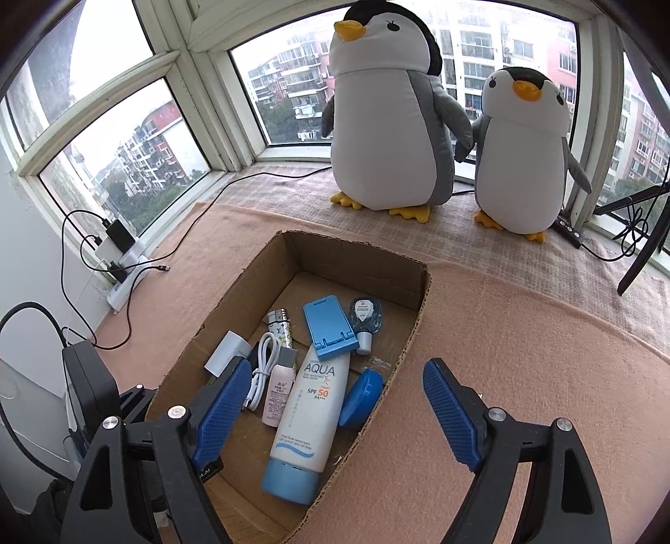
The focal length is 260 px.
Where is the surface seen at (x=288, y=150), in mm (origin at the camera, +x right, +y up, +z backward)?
(-111, 325, -529)

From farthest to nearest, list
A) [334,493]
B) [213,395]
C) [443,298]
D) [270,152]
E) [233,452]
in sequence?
[270,152] → [443,298] → [233,452] → [334,493] → [213,395]

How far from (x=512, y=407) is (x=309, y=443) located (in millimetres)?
174

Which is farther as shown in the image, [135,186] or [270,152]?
[270,152]

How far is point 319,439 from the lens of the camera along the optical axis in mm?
169

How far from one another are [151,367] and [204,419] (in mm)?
312

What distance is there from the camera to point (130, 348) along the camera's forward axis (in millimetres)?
313

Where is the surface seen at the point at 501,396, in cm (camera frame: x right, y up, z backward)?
(14.5, -9.4, -18.0)

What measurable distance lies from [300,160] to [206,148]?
0.26m

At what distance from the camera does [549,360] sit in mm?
181

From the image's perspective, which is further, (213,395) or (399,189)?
(399,189)

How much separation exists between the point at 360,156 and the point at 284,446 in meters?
0.32

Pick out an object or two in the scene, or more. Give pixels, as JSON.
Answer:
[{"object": "cardboard box", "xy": [415, 301]}]

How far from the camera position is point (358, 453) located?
0.606 feet

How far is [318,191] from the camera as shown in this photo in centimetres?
42.3

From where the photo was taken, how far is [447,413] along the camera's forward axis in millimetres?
81

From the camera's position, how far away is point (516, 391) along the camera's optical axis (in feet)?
0.58

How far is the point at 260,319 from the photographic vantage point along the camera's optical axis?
11.01 inches
